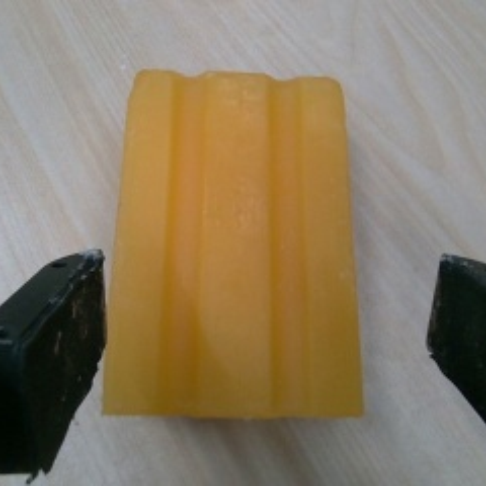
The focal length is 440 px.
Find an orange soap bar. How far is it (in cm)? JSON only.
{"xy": [235, 318], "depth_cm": 12.5}
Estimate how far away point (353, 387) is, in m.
0.123
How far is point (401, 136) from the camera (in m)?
0.177
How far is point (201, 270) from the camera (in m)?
0.129
